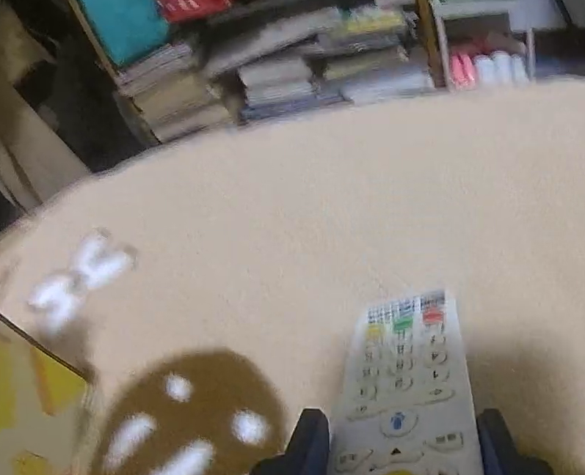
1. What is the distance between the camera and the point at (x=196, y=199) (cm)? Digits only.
30.4
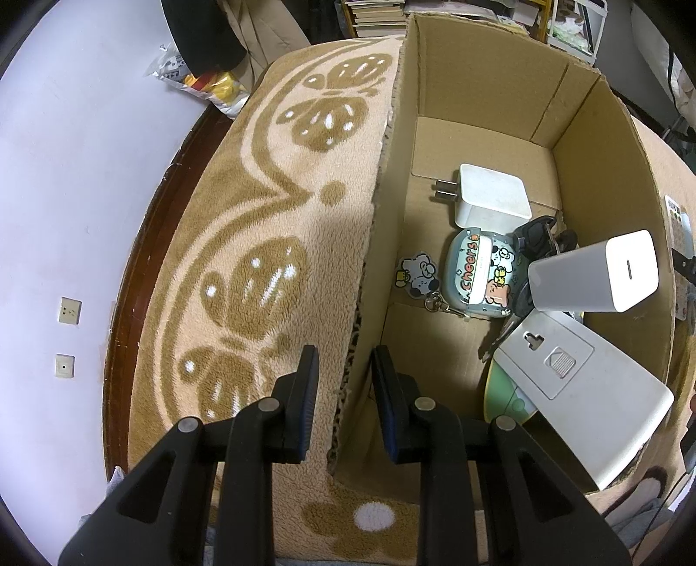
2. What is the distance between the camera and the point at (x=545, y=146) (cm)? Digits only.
16.9
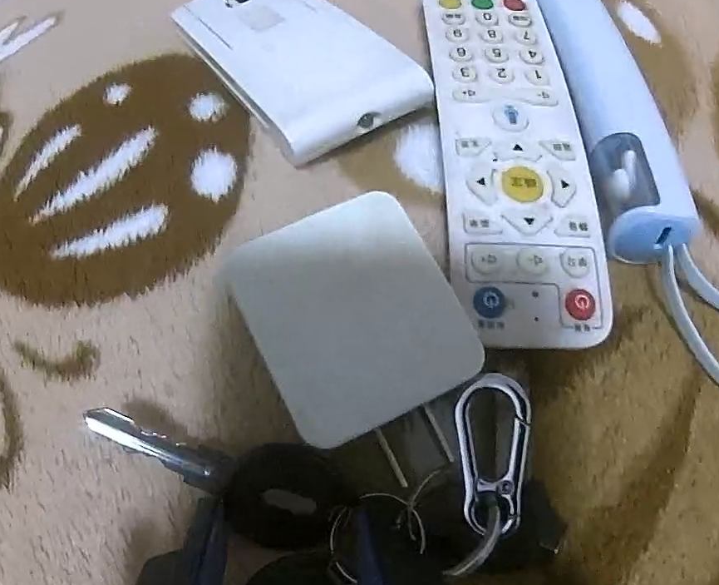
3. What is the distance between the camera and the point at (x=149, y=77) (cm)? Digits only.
18.0
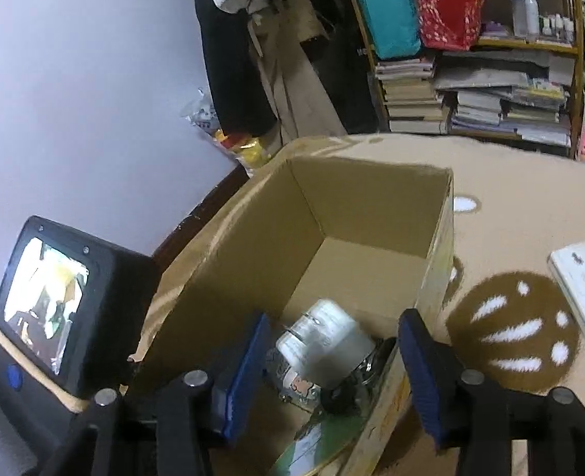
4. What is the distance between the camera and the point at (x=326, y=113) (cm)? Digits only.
102.7
